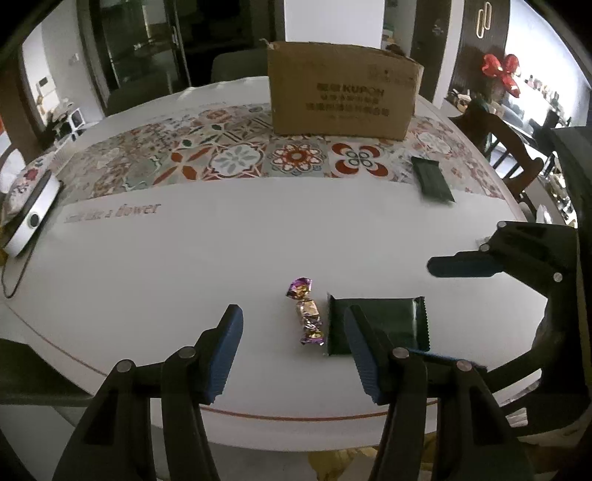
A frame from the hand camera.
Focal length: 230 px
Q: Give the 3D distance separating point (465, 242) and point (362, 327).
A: 8.9 inches
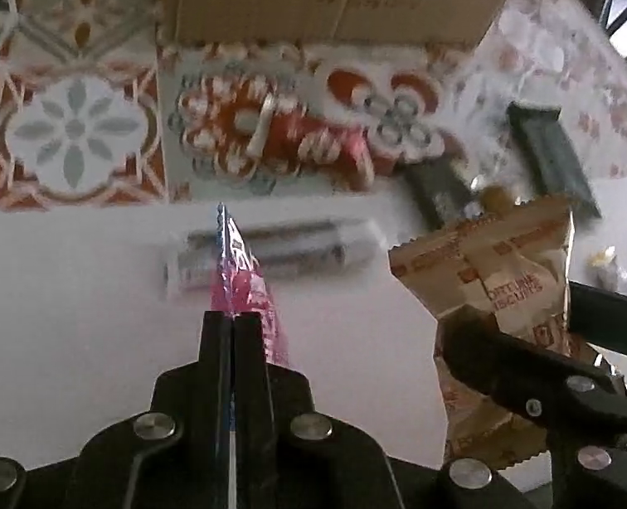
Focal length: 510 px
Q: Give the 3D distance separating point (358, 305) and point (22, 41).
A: 9.6 inches
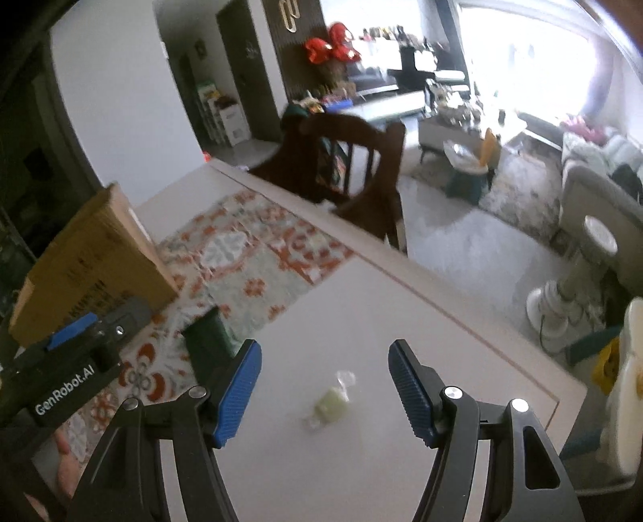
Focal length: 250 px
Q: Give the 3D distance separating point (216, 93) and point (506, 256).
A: 160.1 inches
